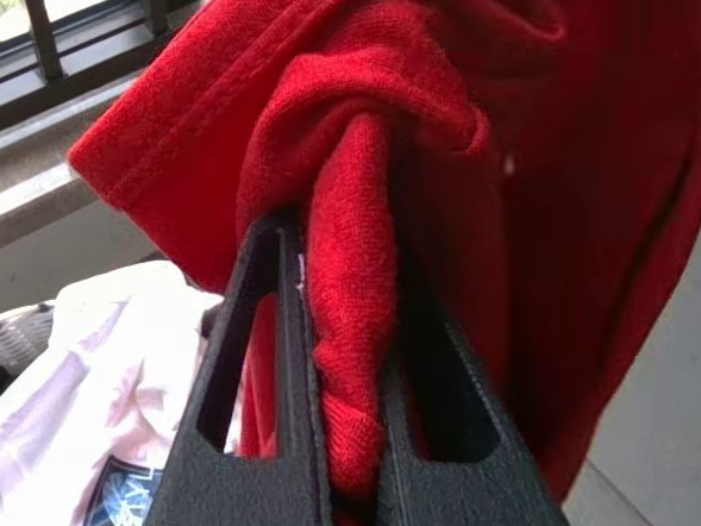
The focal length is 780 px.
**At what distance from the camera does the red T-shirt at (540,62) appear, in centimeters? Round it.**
About 13 cm

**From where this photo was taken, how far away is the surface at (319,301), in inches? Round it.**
About 5 in

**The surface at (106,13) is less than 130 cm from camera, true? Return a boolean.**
True

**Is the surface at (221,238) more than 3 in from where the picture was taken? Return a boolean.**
True

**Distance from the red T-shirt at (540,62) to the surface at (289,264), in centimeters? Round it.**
About 5 cm

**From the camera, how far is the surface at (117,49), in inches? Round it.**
About 32 in

